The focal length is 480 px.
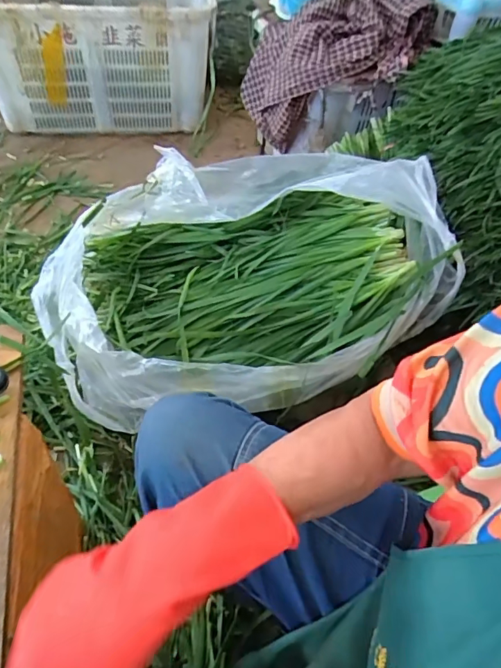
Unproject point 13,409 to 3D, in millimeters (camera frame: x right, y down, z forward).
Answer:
(-235, 75, 467)

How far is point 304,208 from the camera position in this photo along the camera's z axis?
821 mm

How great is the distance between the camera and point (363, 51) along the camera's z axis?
0.98m

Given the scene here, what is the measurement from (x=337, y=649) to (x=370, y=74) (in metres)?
0.99

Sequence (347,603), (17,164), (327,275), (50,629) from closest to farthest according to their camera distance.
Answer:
(50,629), (347,603), (327,275), (17,164)

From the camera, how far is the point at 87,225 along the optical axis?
737 mm

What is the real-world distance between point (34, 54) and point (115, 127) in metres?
0.27

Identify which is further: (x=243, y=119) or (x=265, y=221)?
(x=243, y=119)

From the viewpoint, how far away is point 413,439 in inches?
11.68

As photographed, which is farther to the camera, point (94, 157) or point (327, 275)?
point (94, 157)

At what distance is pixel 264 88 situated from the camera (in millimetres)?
1121

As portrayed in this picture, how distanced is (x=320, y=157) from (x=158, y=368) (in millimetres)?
451

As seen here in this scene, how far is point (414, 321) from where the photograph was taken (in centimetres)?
69.8

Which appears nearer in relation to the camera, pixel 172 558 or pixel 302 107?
pixel 172 558

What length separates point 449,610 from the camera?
241 millimetres

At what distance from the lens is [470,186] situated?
821 mm

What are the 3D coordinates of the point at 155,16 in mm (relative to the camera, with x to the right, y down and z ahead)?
(-238, -789, 1186)

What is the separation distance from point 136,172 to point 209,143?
26.0 cm

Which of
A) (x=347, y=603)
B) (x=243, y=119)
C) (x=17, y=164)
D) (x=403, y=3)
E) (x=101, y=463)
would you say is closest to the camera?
(x=347, y=603)

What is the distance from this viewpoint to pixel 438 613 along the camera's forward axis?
249 mm

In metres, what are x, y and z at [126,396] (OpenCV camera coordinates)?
(-0.181, 0.091, 0.691)

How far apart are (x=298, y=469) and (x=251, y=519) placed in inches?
1.88

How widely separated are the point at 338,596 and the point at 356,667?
0.162ft
